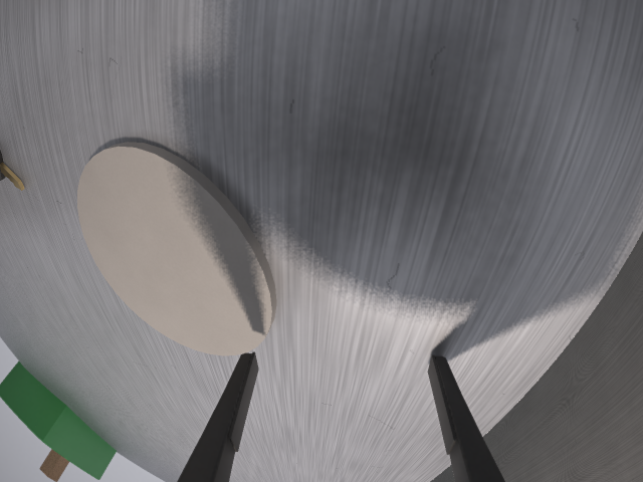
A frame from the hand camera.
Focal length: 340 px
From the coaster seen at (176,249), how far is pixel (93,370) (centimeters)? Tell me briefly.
Estimated: 26.8 centimeters.
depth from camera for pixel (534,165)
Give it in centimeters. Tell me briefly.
It's roughly 6.1 centimeters from the lens.
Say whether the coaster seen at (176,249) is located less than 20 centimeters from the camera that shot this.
yes
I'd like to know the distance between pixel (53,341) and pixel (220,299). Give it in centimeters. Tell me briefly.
About 32.7 centimeters.
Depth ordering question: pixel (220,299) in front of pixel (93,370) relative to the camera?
yes
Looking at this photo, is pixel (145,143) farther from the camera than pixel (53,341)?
no
